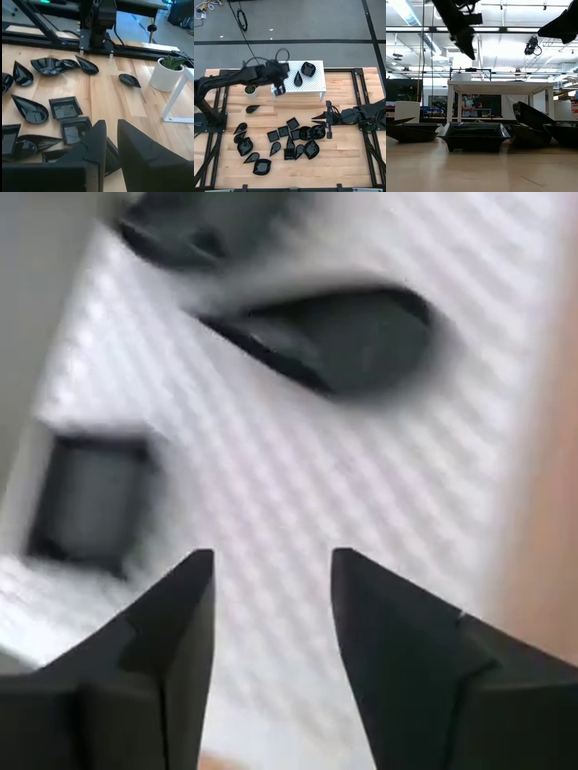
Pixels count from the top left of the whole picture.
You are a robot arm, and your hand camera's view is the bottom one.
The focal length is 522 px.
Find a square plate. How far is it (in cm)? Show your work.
Position in the image: (84, 497)
Opposite edges: (77, 566), (110, 435)
Apparent size = √((110 − 77)² + (566 − 435)²) = 135 px
Physical size ≈ 5.4 cm
Depth = focal length × physical size / apparent size = 522 × 5.4 / 135 = 20.9 cm
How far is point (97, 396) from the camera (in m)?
0.237
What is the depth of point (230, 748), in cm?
17.3
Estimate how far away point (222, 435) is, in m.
0.205
